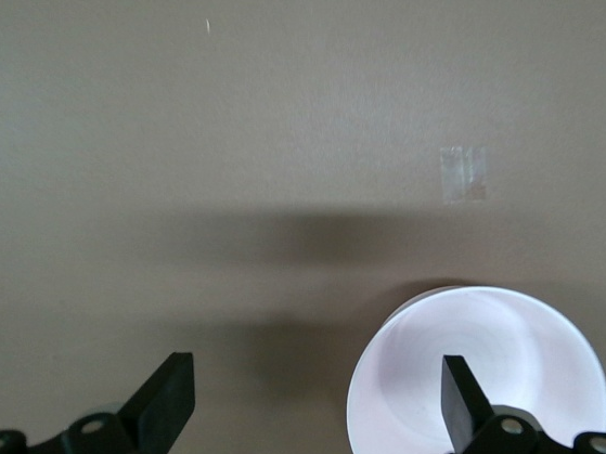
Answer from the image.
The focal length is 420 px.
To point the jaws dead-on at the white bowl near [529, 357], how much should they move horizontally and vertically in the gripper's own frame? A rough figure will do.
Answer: 0.11 m right / 0.03 m down
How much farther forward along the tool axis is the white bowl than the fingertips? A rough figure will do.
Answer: around 0.06 m
